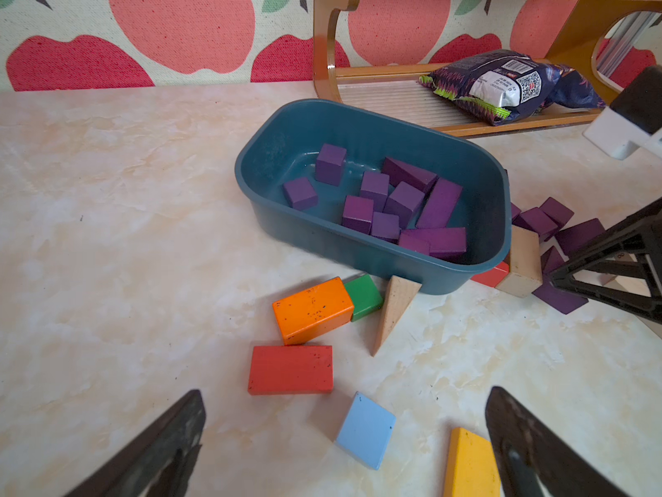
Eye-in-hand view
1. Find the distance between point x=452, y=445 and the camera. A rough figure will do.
19 centimetres
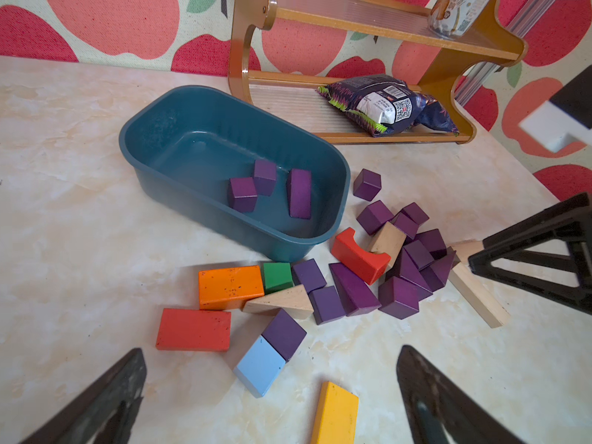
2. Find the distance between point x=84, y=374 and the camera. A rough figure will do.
18 centimetres
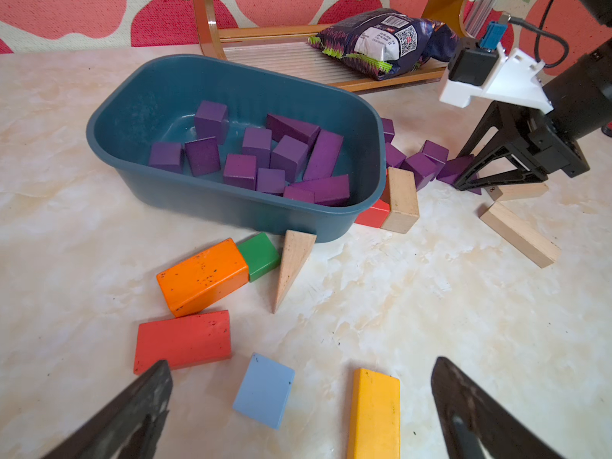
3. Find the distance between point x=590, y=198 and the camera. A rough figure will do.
36 centimetres
